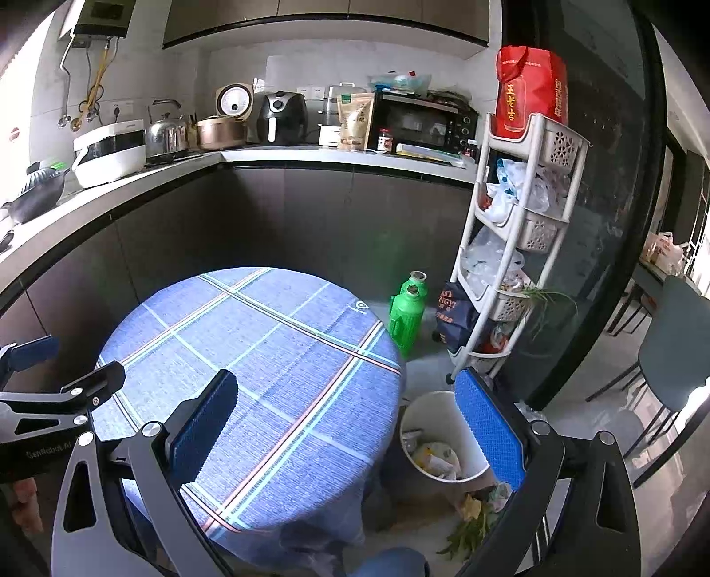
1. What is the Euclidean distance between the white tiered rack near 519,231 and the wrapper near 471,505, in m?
approx. 0.821 m
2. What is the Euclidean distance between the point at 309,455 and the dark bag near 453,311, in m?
approx. 0.905 m
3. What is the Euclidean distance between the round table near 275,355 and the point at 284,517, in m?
approx. 0.260 m
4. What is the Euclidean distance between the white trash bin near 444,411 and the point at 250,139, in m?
approx. 1.562 m
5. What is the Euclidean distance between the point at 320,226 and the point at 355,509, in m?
approx. 1.148 m
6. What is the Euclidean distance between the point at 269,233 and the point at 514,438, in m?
approx. 1.331 m
